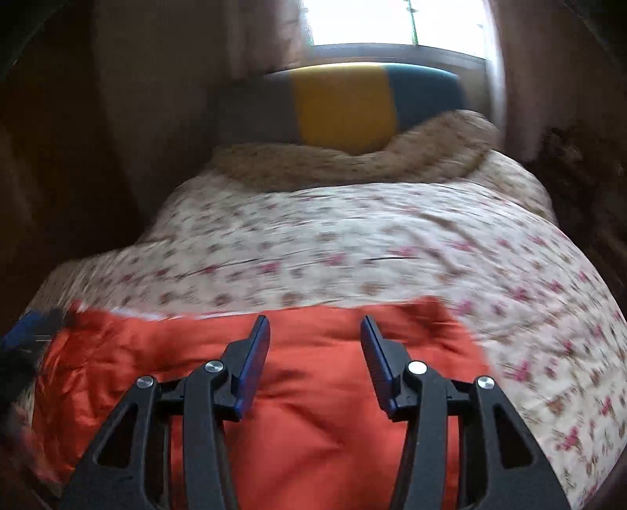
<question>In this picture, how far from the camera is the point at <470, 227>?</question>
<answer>13.8 inches</answer>
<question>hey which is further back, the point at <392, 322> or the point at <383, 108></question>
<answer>the point at <383, 108></answer>
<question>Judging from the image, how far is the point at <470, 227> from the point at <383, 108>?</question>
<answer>27.6 inches</answer>
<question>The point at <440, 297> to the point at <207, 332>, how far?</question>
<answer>10.2 inches</answer>
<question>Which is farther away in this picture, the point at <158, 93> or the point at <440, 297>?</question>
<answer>the point at <158, 93></answer>
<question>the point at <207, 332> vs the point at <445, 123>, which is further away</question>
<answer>the point at <445, 123></answer>
